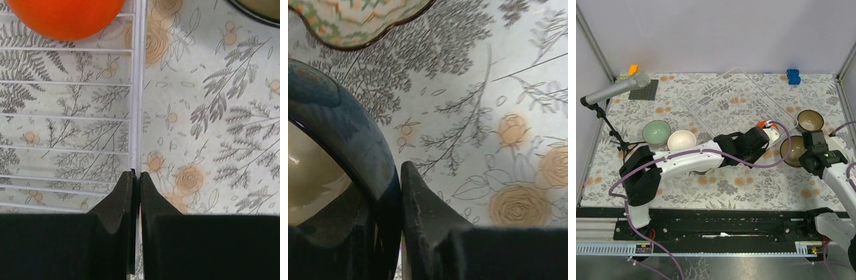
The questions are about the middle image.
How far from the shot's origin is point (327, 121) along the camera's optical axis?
0.095 metres

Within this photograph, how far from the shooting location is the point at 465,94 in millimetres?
210

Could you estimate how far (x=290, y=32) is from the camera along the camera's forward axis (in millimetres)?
206

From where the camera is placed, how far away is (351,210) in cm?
8.8

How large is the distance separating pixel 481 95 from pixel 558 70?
0.152ft

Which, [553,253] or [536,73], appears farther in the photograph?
[536,73]

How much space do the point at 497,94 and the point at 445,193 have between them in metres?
0.076

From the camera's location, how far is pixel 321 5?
0.180 meters

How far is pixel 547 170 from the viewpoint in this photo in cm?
22.0

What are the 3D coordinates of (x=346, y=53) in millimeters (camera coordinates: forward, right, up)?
(208, -54, 56)

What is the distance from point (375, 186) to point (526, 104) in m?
0.135

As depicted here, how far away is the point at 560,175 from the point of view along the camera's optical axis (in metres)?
0.221

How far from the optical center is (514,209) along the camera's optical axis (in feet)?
0.757

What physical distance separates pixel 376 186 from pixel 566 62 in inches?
5.84

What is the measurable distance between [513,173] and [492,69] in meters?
0.070

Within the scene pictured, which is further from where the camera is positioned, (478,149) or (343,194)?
(478,149)

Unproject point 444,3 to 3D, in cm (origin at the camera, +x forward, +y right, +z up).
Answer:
(19.4, 0.9, 8.1)

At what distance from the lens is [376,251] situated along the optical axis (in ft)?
0.340

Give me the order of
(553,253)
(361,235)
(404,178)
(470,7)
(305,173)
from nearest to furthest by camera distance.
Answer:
(553,253) → (361,235) → (404,178) → (305,173) → (470,7)

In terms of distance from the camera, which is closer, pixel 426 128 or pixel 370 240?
pixel 370 240

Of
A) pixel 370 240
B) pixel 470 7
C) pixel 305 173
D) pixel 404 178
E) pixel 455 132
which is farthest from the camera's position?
pixel 455 132

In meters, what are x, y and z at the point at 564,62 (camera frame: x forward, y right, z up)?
(0.199, 0.079, 0.046)

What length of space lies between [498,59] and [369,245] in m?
0.146
